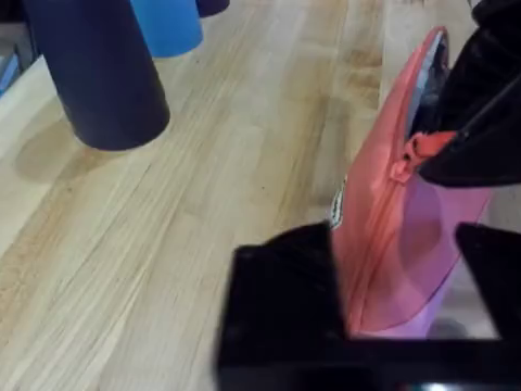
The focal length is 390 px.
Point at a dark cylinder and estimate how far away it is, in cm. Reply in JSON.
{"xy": [89, 39], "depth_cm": 24.6}
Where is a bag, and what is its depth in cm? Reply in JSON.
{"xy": [398, 215], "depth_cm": 20.1}
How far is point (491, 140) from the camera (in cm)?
12.6
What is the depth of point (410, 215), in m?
0.203
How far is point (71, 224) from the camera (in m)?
0.267
